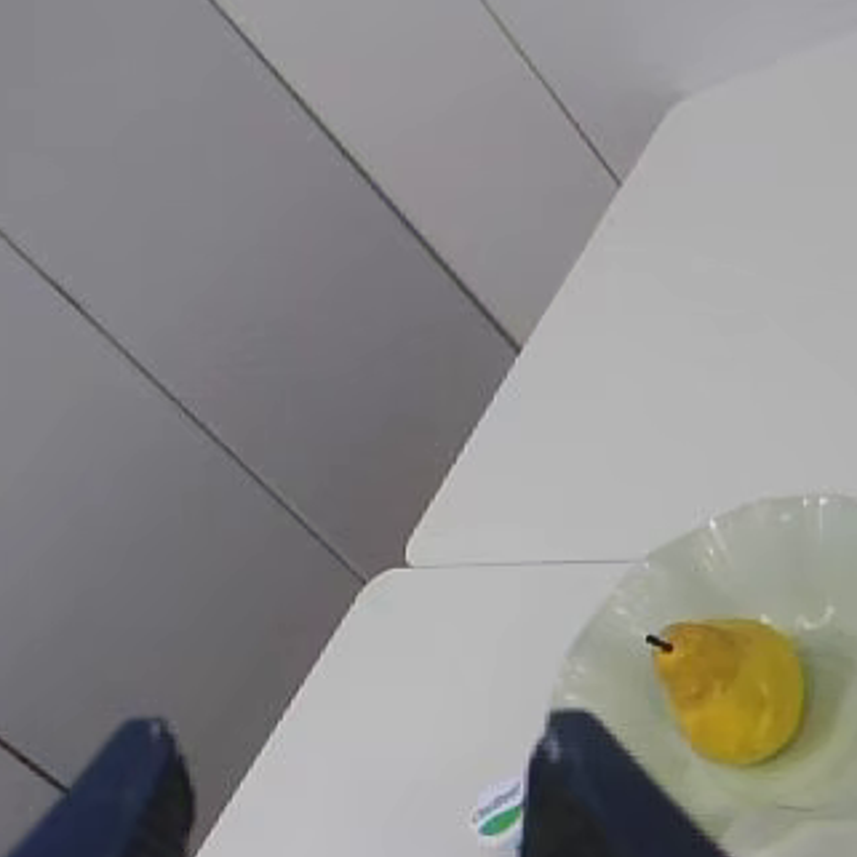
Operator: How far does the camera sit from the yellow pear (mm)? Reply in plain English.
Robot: Maybe 641 millimetres.
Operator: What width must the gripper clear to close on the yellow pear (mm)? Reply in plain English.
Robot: That'd be about 68 millimetres.
